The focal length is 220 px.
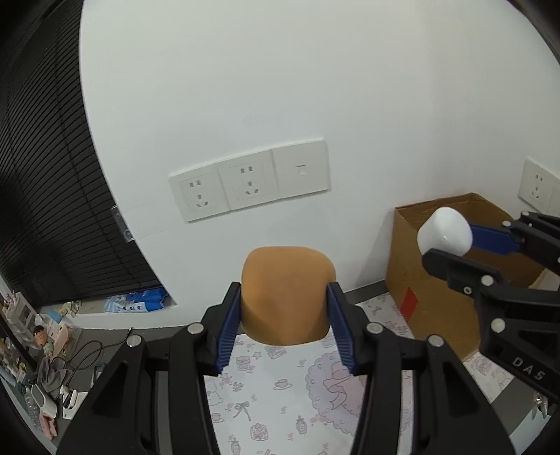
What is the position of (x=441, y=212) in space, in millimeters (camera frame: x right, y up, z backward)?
(94, 11, -104)

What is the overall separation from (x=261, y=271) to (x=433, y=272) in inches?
3.90

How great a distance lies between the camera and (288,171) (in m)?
0.33

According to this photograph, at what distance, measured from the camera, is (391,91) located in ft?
0.90

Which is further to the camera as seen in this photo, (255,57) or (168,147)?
(168,147)

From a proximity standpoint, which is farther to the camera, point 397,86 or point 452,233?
point 397,86

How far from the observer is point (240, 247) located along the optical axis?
15.45 inches

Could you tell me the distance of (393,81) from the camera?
0.27 meters

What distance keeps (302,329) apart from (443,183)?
19.22 inches

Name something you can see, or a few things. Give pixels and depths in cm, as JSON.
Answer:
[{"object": "patterned mat", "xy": [280, 385], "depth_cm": 34.1}, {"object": "orange sponge", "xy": [286, 291], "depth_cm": 10.4}]

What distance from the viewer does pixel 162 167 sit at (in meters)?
0.29

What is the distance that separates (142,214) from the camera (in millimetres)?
322

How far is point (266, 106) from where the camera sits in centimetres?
27.2

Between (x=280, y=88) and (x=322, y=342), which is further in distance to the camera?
(x=322, y=342)

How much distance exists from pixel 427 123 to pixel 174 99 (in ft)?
1.46

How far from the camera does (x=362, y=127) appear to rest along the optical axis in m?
0.31

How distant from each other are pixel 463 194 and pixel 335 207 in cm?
38.4

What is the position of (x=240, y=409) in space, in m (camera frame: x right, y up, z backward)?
(-0.087, -0.344, -0.301)
